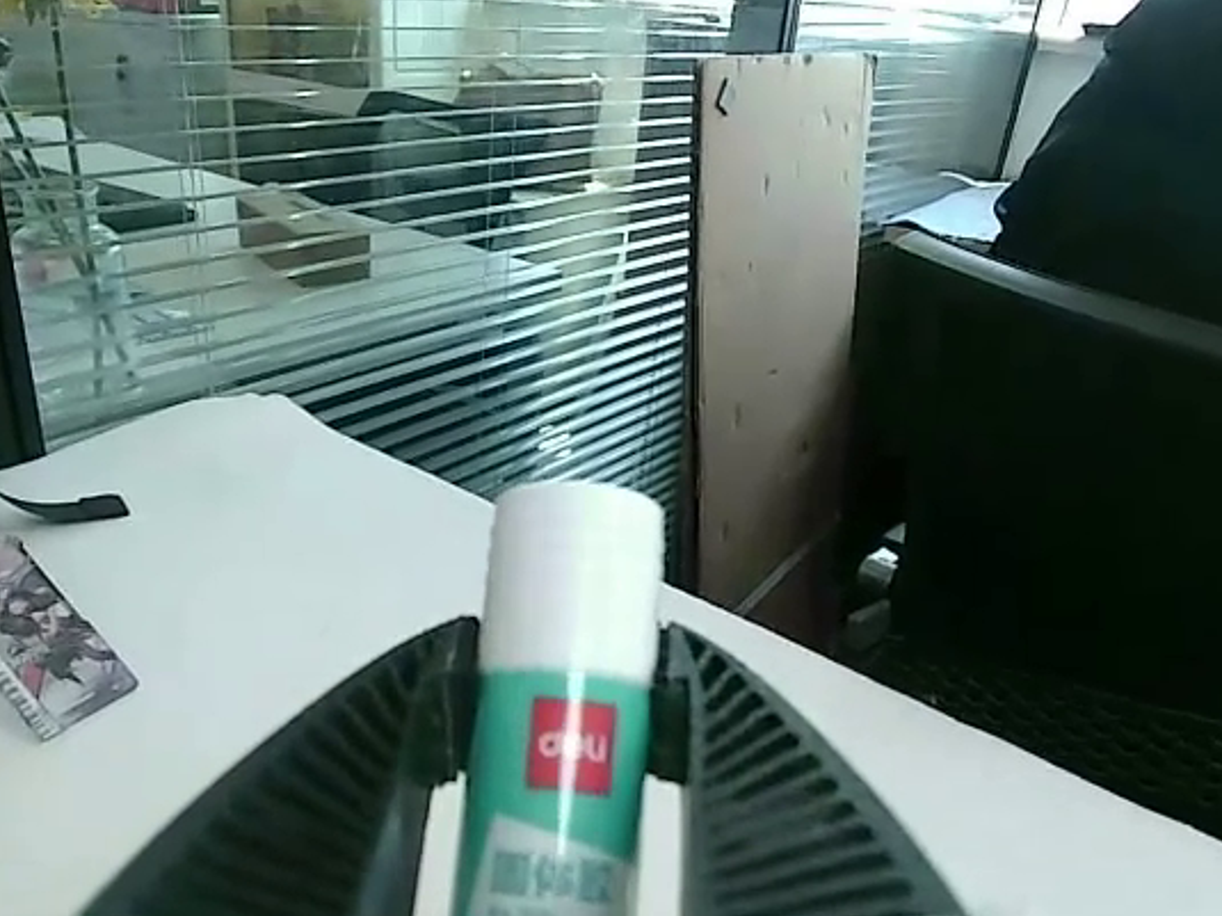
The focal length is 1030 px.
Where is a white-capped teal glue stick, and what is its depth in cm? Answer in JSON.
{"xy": [567, 643], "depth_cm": 12.6}
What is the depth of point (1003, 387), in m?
0.624
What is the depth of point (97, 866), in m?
0.386
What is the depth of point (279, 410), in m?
0.742
